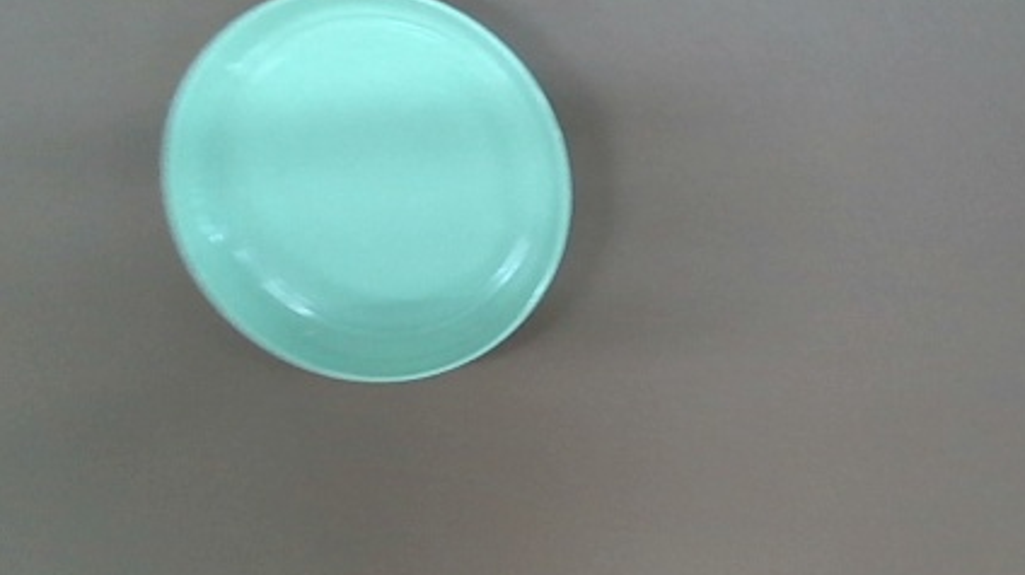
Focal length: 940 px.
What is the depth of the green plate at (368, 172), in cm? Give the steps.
True size ≈ 19.9 cm
Opposite edges: (163, 182), (569, 182)
Size in pixels = 569 - 163 = 406 px
Depth = focal length × true size / size in pixels = 940 × 19.9 / 406 = 46.1 cm
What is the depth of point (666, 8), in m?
0.46
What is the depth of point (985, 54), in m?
0.46
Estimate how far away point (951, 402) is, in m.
0.52
